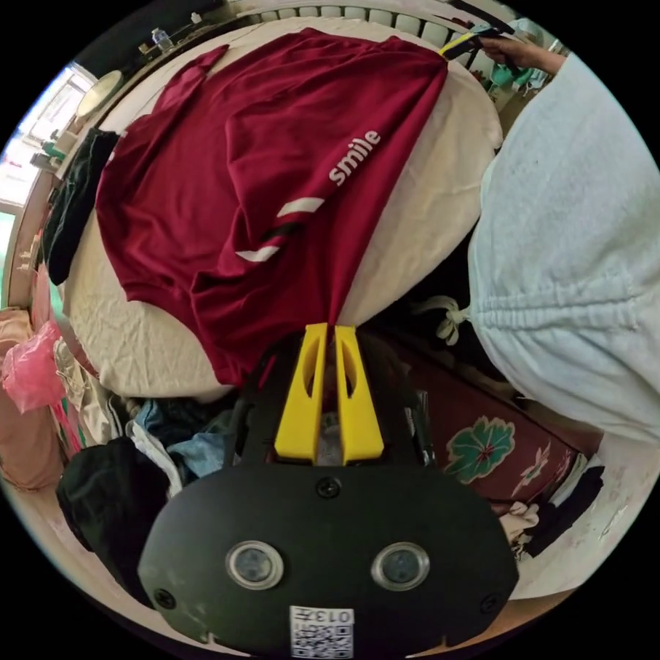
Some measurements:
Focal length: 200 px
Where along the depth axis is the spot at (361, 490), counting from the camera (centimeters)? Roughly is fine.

around 4 centimeters

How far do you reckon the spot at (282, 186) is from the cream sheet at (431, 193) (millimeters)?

around 148 millimeters

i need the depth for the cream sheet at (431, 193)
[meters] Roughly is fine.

around 0.17 meters

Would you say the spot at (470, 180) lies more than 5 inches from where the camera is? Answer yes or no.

yes

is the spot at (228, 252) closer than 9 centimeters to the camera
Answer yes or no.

no

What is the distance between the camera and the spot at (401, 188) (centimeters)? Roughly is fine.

around 17 centimeters

